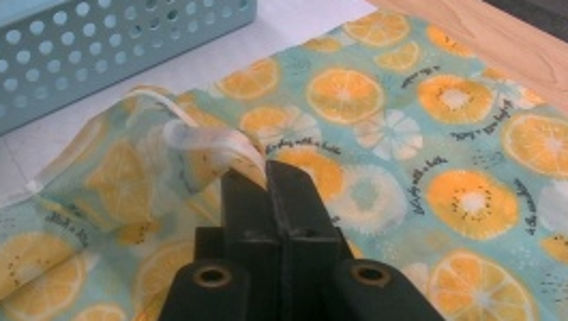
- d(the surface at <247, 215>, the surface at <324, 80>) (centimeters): 25.2
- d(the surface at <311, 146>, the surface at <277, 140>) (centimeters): 2.2
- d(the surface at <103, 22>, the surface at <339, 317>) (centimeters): 27.5
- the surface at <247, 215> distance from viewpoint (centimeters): 9.4
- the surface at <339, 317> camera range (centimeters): 7.0
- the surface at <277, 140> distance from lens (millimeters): 303
